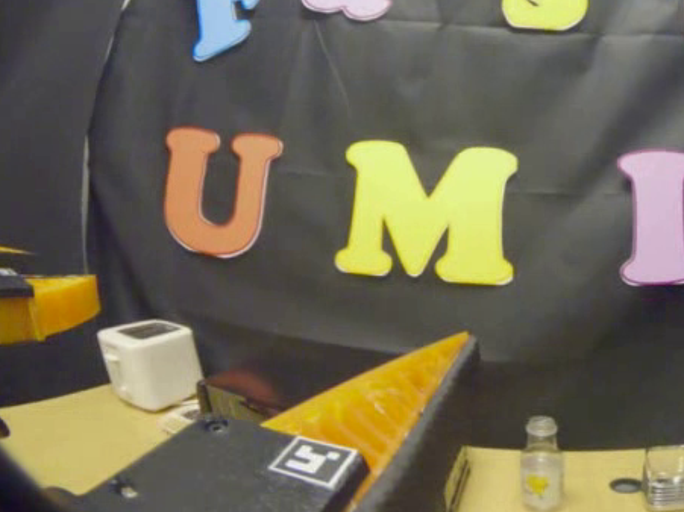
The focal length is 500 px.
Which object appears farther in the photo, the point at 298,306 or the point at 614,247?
the point at 298,306

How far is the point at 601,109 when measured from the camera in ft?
2.564

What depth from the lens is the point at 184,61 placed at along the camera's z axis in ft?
3.522

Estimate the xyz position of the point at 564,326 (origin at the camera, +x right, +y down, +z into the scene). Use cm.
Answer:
(39.9, 16.0, 83.4)

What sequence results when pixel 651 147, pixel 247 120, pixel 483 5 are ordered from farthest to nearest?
pixel 247 120 > pixel 483 5 > pixel 651 147

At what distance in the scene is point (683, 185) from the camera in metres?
0.731

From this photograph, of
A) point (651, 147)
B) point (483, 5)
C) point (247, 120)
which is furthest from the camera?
point (247, 120)

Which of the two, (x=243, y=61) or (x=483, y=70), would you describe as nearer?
(x=483, y=70)

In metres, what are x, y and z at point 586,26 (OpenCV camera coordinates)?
(0.469, -0.537, 0.793)

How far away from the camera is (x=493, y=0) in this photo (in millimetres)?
861

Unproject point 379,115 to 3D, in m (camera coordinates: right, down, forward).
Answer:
(0.068, -0.314, 0.947)

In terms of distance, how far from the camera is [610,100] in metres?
0.773

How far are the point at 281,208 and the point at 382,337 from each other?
0.351 m

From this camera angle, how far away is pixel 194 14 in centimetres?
107.0

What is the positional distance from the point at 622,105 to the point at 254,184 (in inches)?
31.02

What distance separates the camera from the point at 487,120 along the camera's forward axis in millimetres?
871

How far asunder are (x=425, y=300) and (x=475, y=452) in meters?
0.343

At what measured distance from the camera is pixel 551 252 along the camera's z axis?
835mm

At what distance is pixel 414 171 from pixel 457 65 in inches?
10.24

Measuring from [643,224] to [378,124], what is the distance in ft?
1.869

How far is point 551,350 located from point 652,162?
1.513ft

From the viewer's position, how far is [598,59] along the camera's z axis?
787mm
